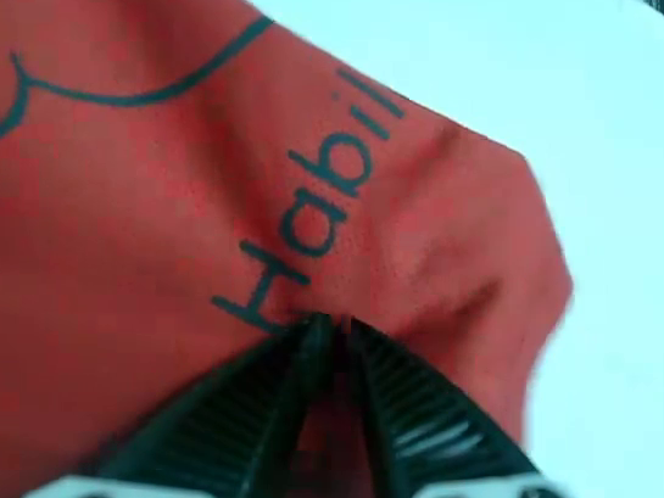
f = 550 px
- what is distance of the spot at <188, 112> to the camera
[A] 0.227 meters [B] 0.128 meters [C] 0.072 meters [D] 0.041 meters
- B
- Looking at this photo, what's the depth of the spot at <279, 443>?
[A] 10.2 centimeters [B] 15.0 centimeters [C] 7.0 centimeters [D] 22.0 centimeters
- A
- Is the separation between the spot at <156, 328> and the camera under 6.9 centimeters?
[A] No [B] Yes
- A
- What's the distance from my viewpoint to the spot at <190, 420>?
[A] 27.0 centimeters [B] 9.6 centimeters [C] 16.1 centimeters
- B
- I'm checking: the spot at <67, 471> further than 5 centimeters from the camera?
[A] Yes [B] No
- A
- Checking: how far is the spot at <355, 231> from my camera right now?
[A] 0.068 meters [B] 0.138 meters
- B
